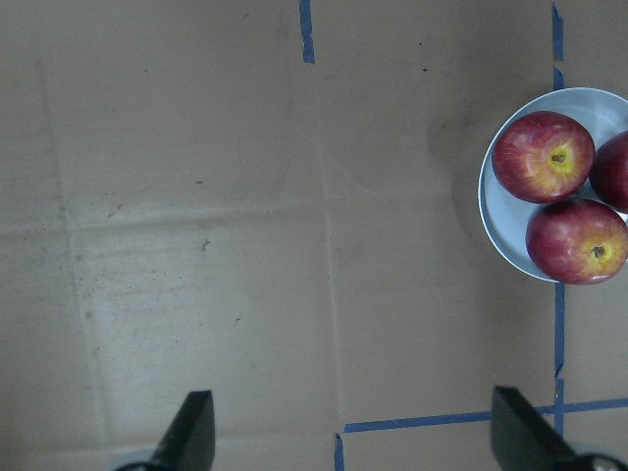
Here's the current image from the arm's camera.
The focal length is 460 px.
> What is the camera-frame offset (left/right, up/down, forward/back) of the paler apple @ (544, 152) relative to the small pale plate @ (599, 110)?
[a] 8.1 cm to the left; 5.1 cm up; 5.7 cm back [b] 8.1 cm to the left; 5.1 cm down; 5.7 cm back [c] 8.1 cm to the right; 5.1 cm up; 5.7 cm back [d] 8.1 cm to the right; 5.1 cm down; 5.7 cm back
[b] 8.1 cm to the left; 5.1 cm down; 5.7 cm back
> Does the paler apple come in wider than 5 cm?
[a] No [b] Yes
[b] Yes
